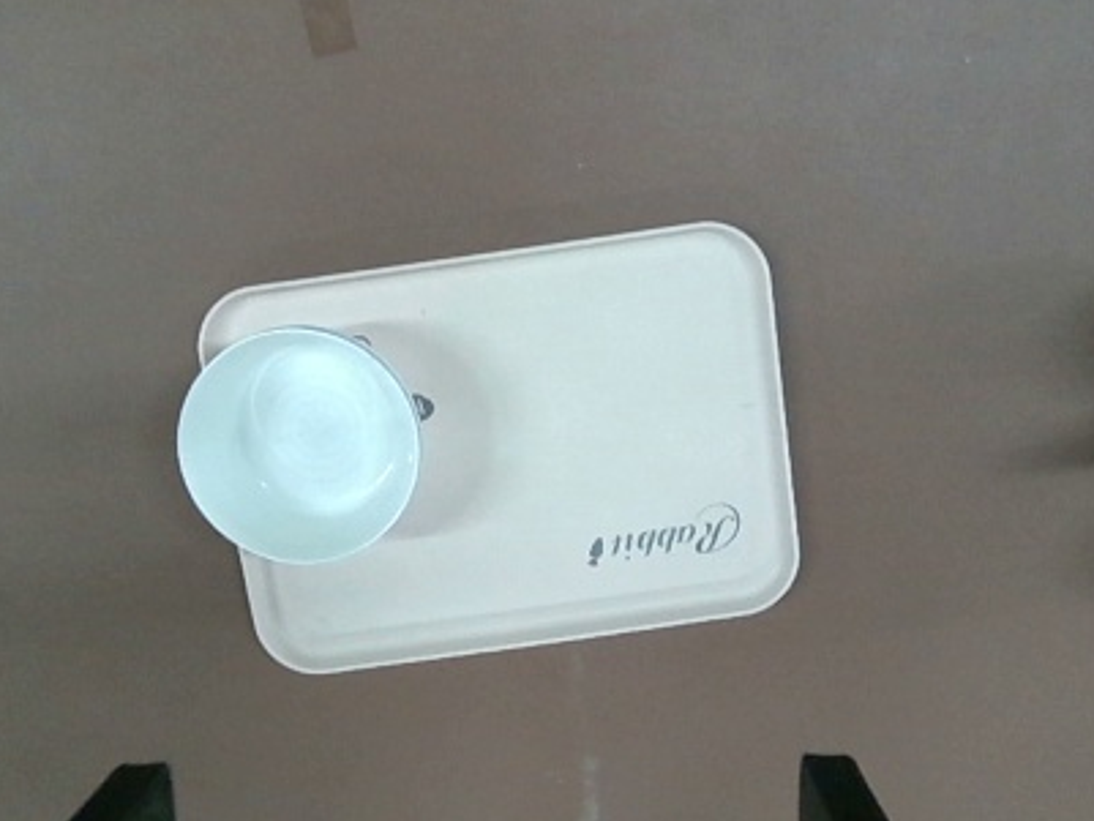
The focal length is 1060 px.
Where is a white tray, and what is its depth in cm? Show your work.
Position in the image: (609, 484)
Opposite edges: (476, 258), (531, 644)
Span in pixels = sqrt((531 - 476)**2 + (644 - 258)**2) = 390 px
Physical span ~ 22.0 cm
Depth = focal length * physical span / span in pixels = 1060 * 22.0 / 390 = 59.8 cm
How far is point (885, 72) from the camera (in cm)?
55.4
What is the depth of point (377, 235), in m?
0.564
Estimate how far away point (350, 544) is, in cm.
54.1
